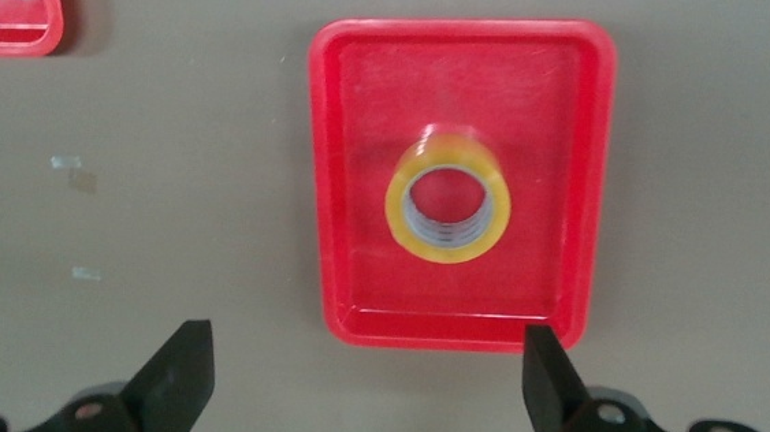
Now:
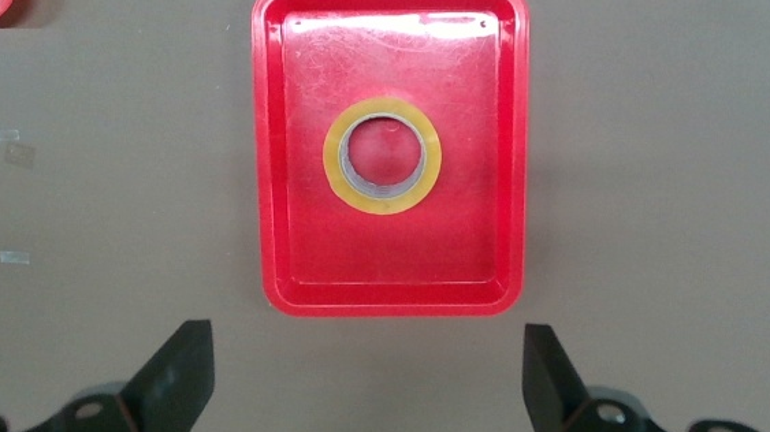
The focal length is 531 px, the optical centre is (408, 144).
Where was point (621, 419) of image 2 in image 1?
on the gripper
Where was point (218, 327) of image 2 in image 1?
[280, 345]
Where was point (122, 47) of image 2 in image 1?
[175, 77]
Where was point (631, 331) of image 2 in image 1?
[692, 369]
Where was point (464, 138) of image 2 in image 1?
[533, 180]
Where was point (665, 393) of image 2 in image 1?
hidden
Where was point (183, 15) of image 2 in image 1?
[237, 46]
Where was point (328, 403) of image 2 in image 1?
[386, 415]
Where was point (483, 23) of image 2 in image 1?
[562, 62]
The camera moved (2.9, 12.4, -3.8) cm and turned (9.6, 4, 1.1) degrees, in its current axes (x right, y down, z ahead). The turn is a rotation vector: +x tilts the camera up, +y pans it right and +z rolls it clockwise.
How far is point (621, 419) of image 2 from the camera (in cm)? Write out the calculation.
Match in image 1: it moves with the camera, so can't triangulate
Depth ≈ 10.2 cm
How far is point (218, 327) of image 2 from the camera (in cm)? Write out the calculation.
Match in image 1: (280, 345)
Lens distortion: small
With the camera's turn undone = (280, 345) rotated by (-9.6, -4, -1.1) degrees = (232, 463)
Shift in y = 463 − 327 = 136 px
Pixels from centre = 463 − 144 = 319 px
Depth = (focal length × move down − pixels from centre × move ahead) ÷ shift = (531 × 12.4 − 319 × (-3.8)) ÷ 136 = (6584.4 − (-1212.2)) ÷ 136 = 7796.6 ÷ 136 = 57.3 cm
